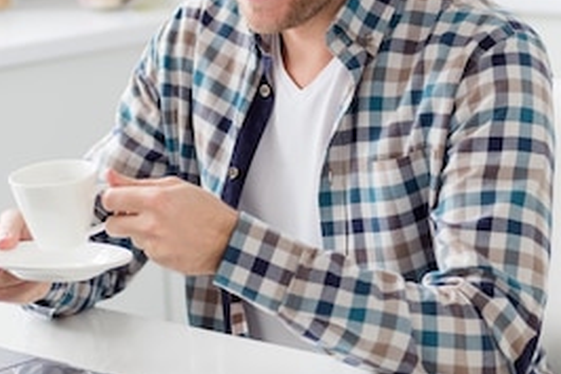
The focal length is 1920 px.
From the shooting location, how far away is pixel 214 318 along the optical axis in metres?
2.09

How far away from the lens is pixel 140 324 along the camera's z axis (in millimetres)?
1900

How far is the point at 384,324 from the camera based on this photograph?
65.5 inches

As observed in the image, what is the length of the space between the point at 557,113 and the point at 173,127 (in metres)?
0.42

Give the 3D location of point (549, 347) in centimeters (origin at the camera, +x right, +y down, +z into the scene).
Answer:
(27, 16, 199)

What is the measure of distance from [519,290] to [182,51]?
0.58m

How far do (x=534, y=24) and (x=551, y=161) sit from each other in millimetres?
1793

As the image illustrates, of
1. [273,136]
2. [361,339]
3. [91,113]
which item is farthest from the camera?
[91,113]

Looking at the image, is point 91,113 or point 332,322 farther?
point 91,113

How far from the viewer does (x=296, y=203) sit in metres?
2.05

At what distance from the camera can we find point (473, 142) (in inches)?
71.0

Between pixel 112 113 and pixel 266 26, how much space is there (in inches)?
59.4

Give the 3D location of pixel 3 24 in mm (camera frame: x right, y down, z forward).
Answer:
(-505, -296, 3476)

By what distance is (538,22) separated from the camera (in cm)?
355

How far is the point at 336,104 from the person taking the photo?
203 centimetres

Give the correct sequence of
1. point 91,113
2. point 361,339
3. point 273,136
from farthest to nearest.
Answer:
point 91,113 > point 273,136 > point 361,339

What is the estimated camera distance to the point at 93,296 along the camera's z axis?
6.37 feet

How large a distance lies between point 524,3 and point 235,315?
1647 millimetres

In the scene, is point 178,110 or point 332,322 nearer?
point 332,322

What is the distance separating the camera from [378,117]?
193 cm

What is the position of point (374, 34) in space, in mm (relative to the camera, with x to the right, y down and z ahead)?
(94, -153, 1946)

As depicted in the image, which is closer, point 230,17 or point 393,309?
point 393,309

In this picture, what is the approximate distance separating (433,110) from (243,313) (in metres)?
0.34
